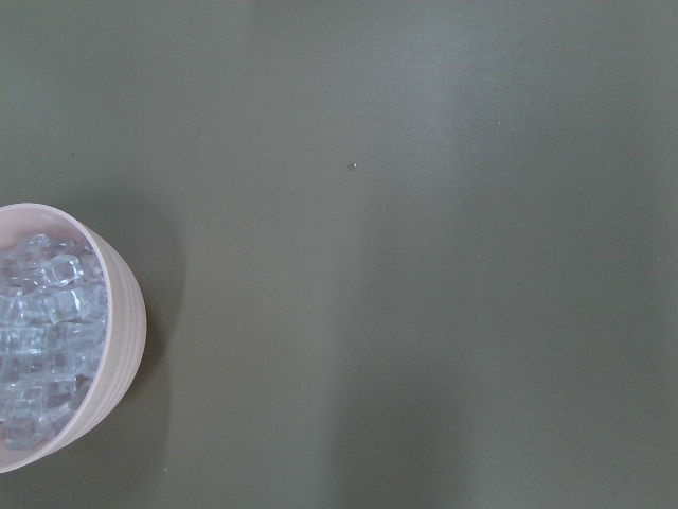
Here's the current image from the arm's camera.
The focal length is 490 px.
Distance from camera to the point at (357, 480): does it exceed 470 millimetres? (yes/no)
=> No
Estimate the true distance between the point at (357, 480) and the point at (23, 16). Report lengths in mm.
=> 633 millimetres
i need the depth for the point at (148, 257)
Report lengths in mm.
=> 459 millimetres
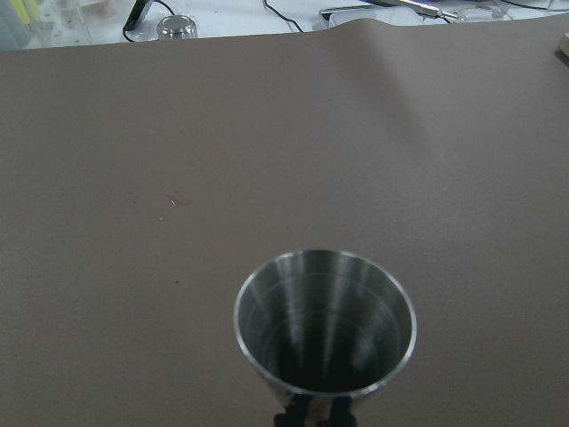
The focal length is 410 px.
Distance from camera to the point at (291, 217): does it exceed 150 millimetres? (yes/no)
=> Yes
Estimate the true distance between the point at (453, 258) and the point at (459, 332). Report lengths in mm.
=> 55 millimetres
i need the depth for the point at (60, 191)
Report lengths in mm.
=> 318 millimetres
